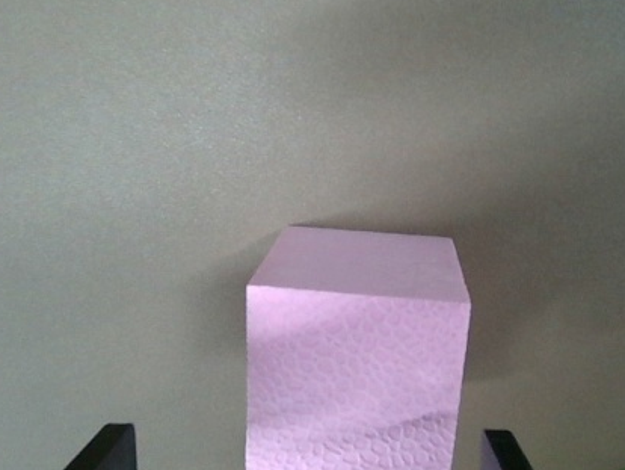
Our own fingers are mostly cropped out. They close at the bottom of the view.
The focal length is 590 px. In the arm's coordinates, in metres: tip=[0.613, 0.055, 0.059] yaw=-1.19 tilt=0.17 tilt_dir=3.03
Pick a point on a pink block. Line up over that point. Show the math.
Pink block: pixel (357, 313)
Spot straight below the gripper: (309, 459)
Error right in the image ≈ 0.015 m
Error up in the image ≈ 0.045 m
Image right, in the arm's axes = (cos(yaw), sin(yaw)) = (cos(-1.19), sin(-1.19)) = (0.372, -0.928)
Image up, in the arm's axes = (-sin(yaw), cos(yaw)) = (0.928, 0.372)
Move = error right × image right + error up × image up = 0.015 × (0.372, -0.928) + 0.045 × (0.928, 0.372) = (0.047, 0.003) m
New position = tip + move = (0.613, 0.055) + (0.047, 0.003) = (0.660, 0.058) m
Distance to move = √(0.047² + 0.003²) = 0.047 m
Lined up to begin with (within 0.02 m)? 0.047 ≥ 0.02, so no
